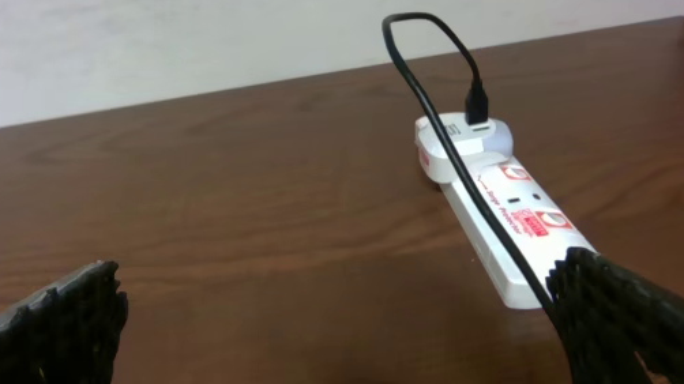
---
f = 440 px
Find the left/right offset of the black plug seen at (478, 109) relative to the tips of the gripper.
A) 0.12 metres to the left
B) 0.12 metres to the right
B
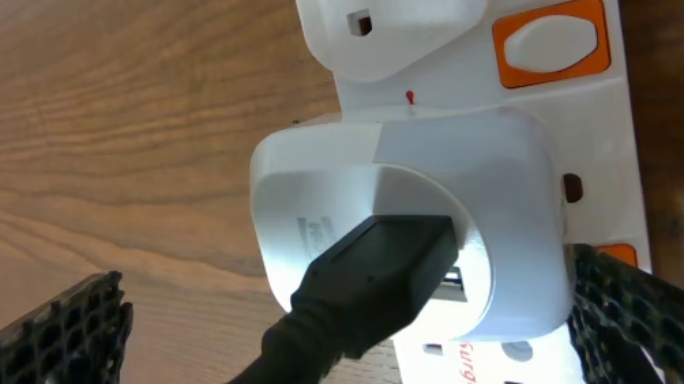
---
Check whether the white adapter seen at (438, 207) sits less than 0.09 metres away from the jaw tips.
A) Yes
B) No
A
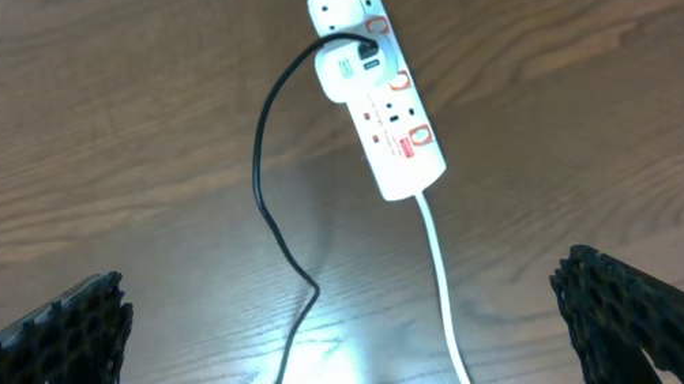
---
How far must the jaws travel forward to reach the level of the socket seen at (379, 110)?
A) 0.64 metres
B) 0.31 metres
B
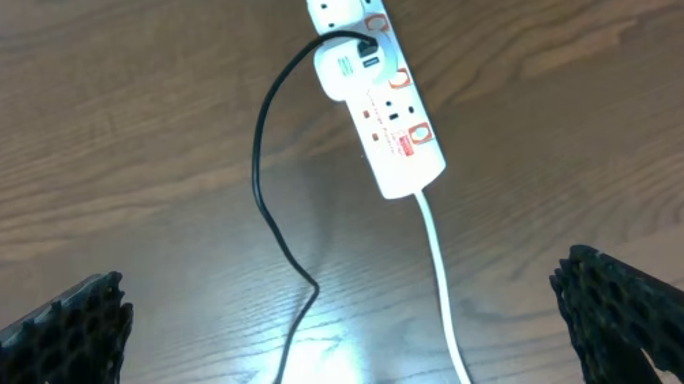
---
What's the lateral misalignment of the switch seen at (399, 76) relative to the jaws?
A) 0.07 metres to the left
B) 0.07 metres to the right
B
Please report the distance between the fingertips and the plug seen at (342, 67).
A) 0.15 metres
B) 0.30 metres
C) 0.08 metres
B
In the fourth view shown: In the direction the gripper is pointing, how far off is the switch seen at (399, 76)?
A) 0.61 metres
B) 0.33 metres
B
